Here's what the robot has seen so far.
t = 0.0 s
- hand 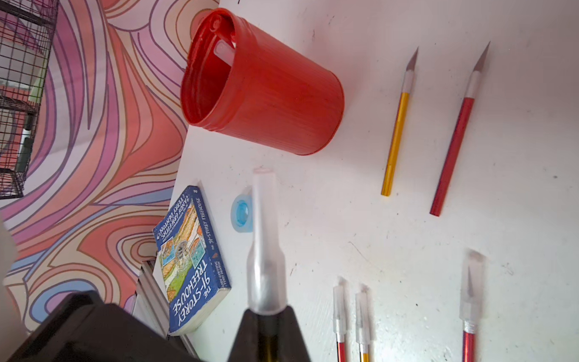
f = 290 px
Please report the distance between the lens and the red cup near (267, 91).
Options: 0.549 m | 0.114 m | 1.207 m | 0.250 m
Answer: 0.250 m
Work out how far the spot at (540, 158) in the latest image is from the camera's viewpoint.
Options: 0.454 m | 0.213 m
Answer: 0.213 m
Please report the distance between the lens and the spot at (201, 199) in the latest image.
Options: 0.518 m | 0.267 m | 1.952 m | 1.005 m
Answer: 0.518 m
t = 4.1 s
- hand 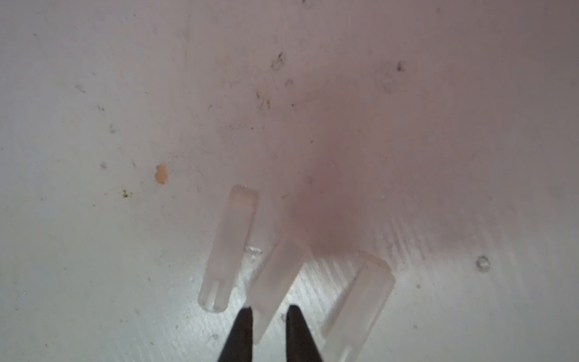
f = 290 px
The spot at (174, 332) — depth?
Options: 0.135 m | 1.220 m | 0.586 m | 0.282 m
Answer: 0.135 m
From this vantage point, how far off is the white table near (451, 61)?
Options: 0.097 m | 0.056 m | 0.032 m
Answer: 0.097 m
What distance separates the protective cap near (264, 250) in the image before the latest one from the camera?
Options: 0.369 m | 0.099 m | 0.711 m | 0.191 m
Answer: 0.099 m
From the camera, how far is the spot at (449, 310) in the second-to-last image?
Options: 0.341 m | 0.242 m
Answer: 0.242 m
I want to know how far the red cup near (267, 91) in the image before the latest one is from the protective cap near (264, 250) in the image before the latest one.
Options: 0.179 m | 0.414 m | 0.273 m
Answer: 0.179 m
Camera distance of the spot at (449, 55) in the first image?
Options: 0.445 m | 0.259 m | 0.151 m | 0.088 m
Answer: 0.259 m
